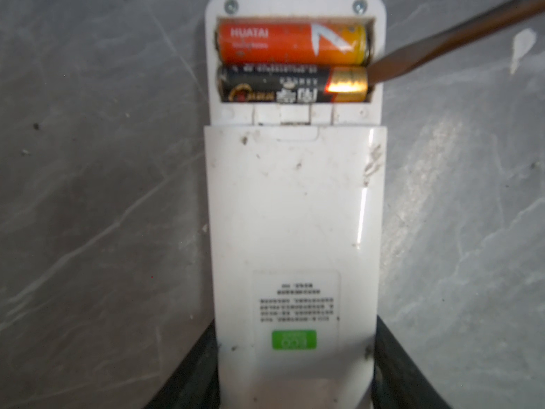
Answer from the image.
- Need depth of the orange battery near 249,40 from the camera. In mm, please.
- About 68 mm
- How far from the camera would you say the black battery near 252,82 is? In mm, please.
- About 69 mm
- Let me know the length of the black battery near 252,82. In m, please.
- About 0.044 m
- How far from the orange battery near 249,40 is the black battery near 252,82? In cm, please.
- About 1.1 cm
